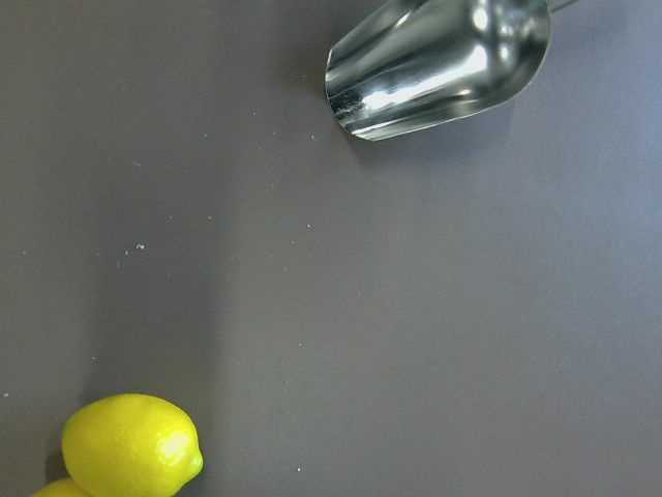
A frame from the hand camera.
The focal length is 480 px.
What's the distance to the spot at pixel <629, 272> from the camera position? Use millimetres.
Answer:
363 millimetres.
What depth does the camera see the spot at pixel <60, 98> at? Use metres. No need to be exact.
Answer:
0.33 metres.
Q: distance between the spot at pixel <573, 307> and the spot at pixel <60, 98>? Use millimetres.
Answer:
399 millimetres.
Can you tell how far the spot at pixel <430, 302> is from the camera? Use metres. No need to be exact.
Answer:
0.35 metres.
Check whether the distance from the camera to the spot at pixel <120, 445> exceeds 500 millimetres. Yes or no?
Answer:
No.
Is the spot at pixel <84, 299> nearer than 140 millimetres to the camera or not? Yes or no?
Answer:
No.
